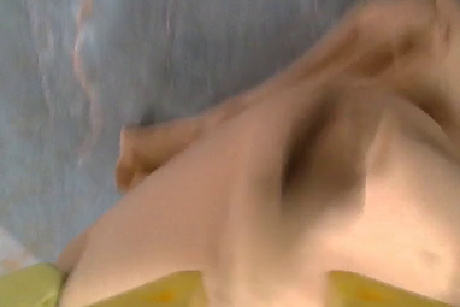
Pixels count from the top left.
Shift the hand to face the cloth at (382,160): how much over and up or down in cm? 3.3 cm right and 0.2 cm up
Forward distance along the gripper's pointing direction, fingertips to the cloth at (382,160) in cm? 4.7 cm
